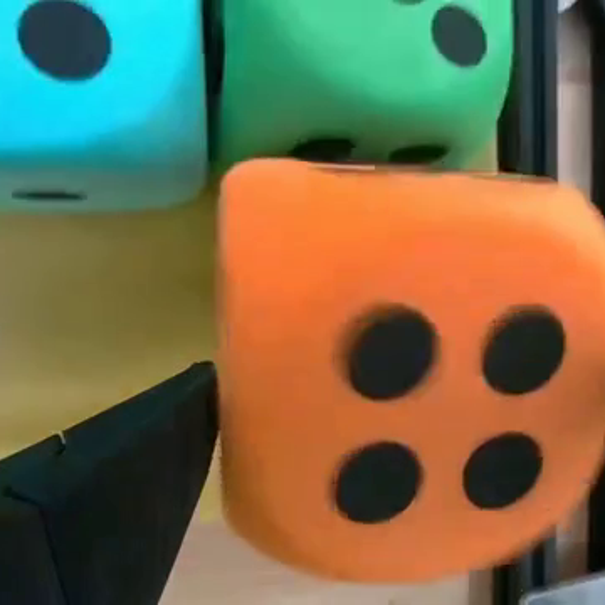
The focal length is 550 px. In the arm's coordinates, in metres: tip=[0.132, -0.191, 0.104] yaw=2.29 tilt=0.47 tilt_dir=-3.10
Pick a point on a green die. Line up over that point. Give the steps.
Green die: pixel (367, 78)
Going straight down, the gripper lands at: (438, 393)
Error right in the image ≈ -0.008 m
Error up in the image ≈ 0.072 m
Image right, in the arm's axes = (cos(yaw), sin(yaw)) = (cos(2.29), sin(2.29)) = (-0.659, 0.752)
Image up, in the arm's axes = (-sin(yaw), cos(yaw)) = (-0.752, -0.659)
Move = error right × image right + error up × image up = -0.008 × (-0.659, 0.752) + 0.072 × (-0.752, -0.659) = (-0.049, -0.053) m
New position = tip + move = (0.132, -0.191) + (-0.049, -0.053) = (0.083, -0.244) m
Length of the move = √((-0.049)² + (-0.053)²) = 0.072 m
Already lined up (within 0.02 m)? 0.072 ≥ 0.02, so no
